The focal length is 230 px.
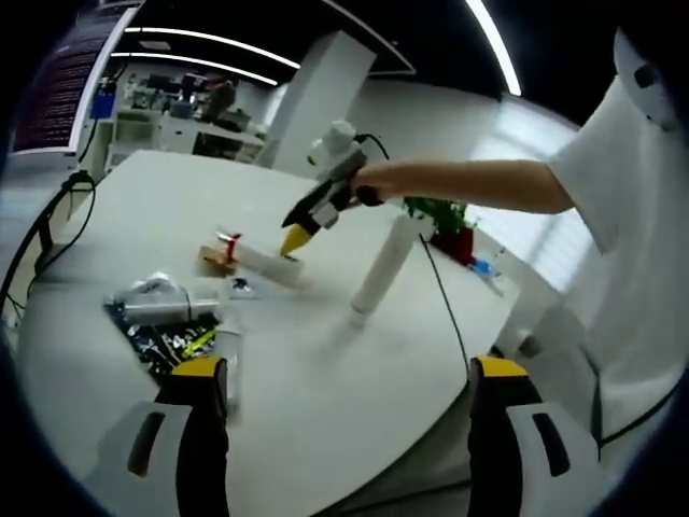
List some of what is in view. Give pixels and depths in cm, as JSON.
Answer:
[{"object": "gold packet", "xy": [213, 256], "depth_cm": 32.4}, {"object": "round white table", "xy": [323, 377], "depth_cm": 24.6}, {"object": "silver tube", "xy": [162, 310], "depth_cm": 18.0}, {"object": "black-green packet", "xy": [163, 340], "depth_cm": 17.2}, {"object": "tall white tube", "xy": [382, 267], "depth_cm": 30.8}, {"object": "small white tube", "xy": [226, 347], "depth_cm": 19.2}]

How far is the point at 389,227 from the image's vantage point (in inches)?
41.02

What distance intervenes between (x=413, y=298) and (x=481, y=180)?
339mm

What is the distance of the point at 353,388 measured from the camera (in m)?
0.25

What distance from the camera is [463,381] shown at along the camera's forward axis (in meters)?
0.33

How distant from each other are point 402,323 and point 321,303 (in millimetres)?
161

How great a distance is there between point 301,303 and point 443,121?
3097mm

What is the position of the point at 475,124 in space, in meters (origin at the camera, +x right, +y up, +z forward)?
(1.552, 1.631, 2.155)

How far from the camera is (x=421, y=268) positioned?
74.1 cm

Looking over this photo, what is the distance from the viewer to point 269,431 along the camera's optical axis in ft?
0.53

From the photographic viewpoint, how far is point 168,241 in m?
0.31

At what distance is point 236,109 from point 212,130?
3770 millimetres

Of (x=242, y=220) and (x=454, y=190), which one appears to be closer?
(x=454, y=190)

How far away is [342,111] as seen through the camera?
2.71 meters

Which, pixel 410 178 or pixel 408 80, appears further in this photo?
pixel 408 80

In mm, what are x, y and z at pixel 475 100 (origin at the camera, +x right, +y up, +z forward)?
(1623, 2011, 2099)

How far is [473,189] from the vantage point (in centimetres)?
26.7
